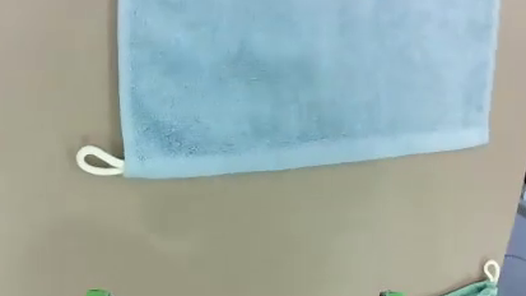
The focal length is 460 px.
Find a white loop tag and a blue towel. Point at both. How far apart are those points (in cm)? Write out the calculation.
White loop tag: pixel (117, 165), depth ≈ 29.7 cm
Blue towel: pixel (310, 7), depth ≈ 30.3 cm
Gap in the image plane ≈ 17.0 cm
Depth gap = 30.3 − 29.7 = 0.6 cm
Straight-line distance = √(gap in the image plane² + depth gap²) = √(17.0² + 0.6²) = 17.0 cm
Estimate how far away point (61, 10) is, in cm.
25.3
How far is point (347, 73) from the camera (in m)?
0.332
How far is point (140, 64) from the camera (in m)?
0.281
